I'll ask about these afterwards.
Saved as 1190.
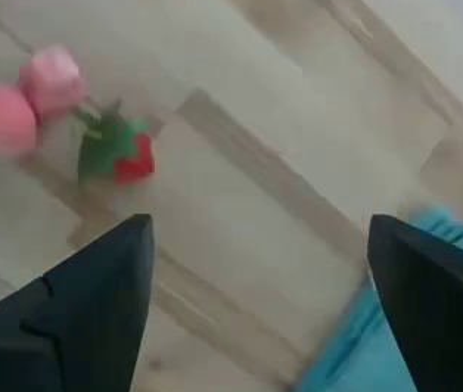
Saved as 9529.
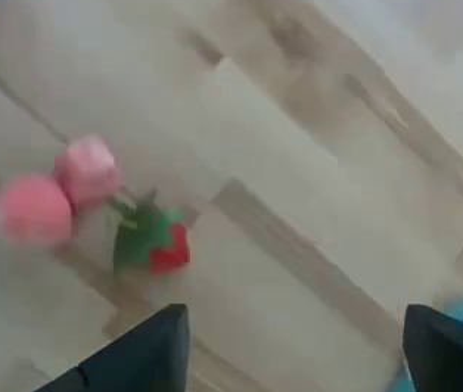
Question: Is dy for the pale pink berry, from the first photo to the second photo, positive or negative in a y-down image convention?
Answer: positive

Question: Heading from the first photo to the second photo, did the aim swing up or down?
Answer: up

